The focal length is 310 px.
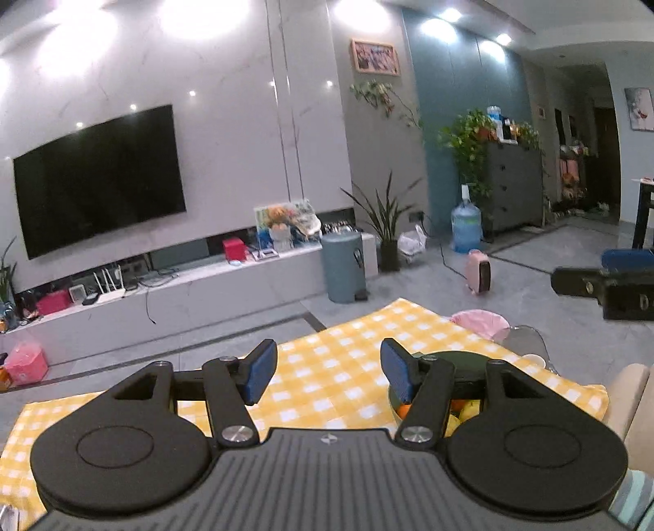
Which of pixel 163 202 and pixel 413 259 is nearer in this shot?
pixel 163 202

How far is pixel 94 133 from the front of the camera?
50.13 inches

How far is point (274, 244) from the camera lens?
197.3cm

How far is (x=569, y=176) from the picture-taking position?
3.295 metres

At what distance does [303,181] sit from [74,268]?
1.698m

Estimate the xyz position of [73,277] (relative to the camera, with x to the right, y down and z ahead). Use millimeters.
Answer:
(-1694, 20, 1511)

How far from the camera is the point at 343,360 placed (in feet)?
2.036

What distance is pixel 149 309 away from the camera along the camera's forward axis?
1.552m

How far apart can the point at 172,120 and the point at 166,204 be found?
51.1 cm

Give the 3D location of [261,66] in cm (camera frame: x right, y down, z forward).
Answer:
(-44.8, -139.6, 167.1)

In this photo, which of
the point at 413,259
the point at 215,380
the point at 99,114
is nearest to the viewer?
the point at 215,380

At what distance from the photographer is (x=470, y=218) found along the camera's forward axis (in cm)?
225.6

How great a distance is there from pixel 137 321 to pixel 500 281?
2.267 m

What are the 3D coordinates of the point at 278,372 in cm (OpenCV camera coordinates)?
(-10.3, 20.3, 60.7)

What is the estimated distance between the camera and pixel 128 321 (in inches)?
59.36

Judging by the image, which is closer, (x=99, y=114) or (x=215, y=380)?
(x=215, y=380)

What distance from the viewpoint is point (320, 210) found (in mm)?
2135

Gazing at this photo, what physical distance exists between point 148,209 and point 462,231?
2.291 metres

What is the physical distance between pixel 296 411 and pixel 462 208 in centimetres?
227.9

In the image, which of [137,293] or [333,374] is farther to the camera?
[137,293]

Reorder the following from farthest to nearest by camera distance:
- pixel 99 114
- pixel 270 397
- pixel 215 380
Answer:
pixel 99 114 → pixel 270 397 → pixel 215 380

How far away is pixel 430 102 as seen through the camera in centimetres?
226.3

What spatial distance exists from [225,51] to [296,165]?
971 mm
